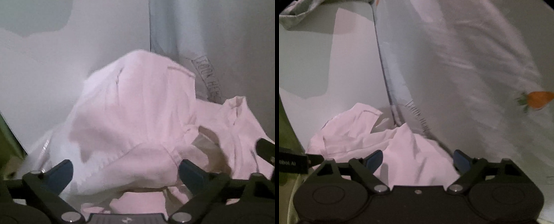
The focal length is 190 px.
For the white board near (x=26, y=35) versus the point at (x=256, y=65), closer to the camera is the white board near (x=26, y=35).
The range from the camera to the point at (x=130, y=89) is 20.3 cm.
The straight-line distance between the point at (x=53, y=58) and the white board near (x=26, y=35) is 6.3 cm.
The point at (x=75, y=44) appears at a camera distance of 28.9 cm.
The point at (x=48, y=61) has a depth from the camera of 26.3 cm.
The estimated depth of the point at (x=43, y=43) from the camera is 24.4 cm.
As far as I can tell, the point at (x=87, y=3) is 26.5 cm from the camera.
The point at (x=48, y=61) lies at a distance from the point at (x=256, y=65) of about 34.8 cm.
